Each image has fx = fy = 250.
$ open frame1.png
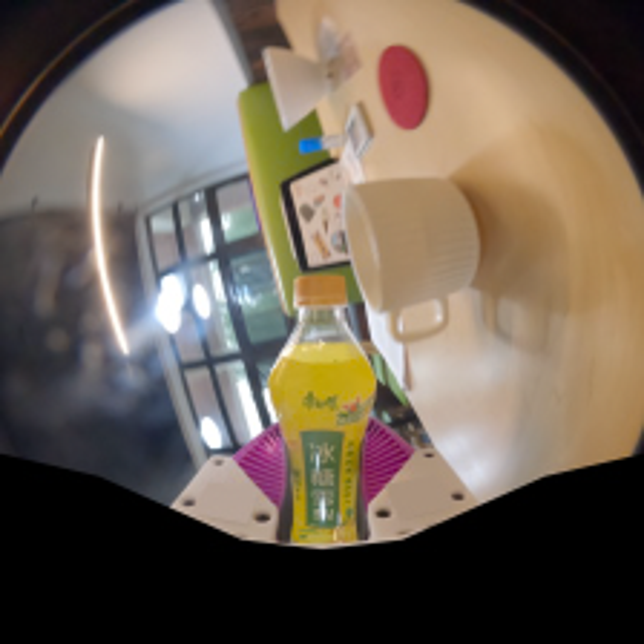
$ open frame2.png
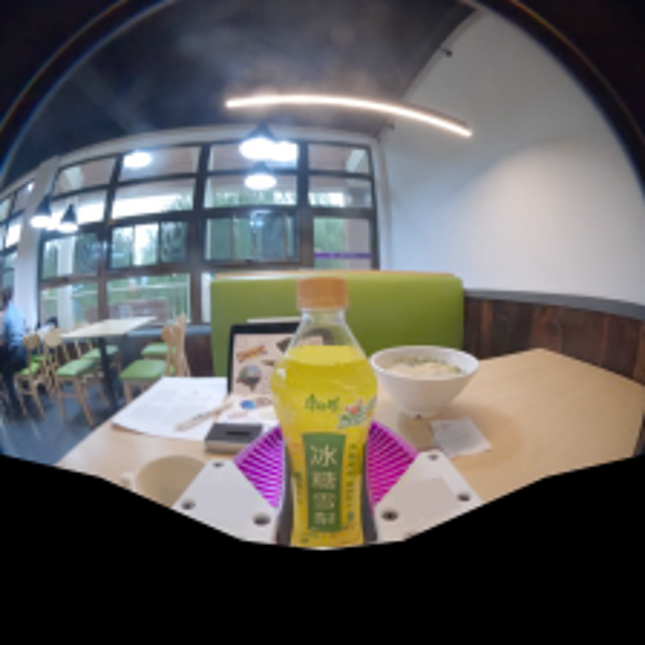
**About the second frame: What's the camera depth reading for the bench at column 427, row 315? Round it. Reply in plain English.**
The z-distance from the camera to the bench at column 427, row 315 is 1.2 m.

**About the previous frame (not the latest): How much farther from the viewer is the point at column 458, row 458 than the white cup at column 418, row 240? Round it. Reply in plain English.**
Compared with the white cup at column 418, row 240, the point at column 458, row 458 is farther from the lens by 0.1 m.

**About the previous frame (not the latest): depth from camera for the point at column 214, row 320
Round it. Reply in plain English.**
Relative to the camera, the point at column 214, row 320 sits at a depth of 3.0 m.

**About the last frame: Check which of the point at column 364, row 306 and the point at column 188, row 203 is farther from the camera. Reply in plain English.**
Between the point at column 364, row 306 and the point at column 188, row 203, the object deeper in the scene is the point at column 188, row 203.

